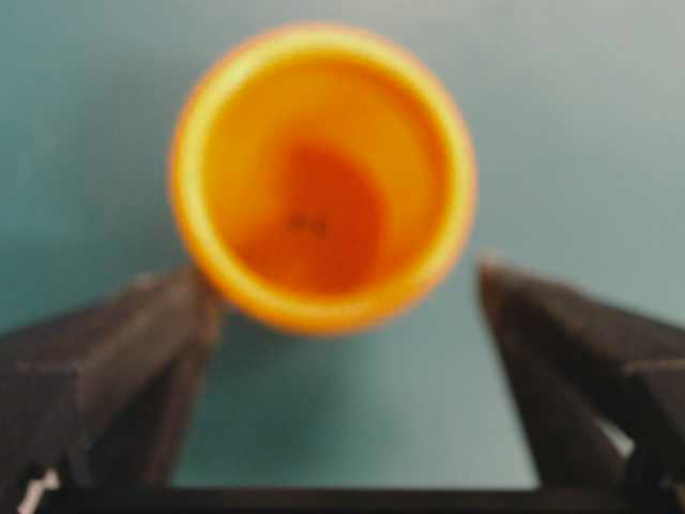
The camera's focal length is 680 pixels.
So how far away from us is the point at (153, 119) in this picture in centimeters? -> 19.8
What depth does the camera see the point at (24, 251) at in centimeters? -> 18.7
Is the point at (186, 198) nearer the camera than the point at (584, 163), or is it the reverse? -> point at (186, 198)
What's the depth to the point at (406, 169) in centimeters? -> 16.8
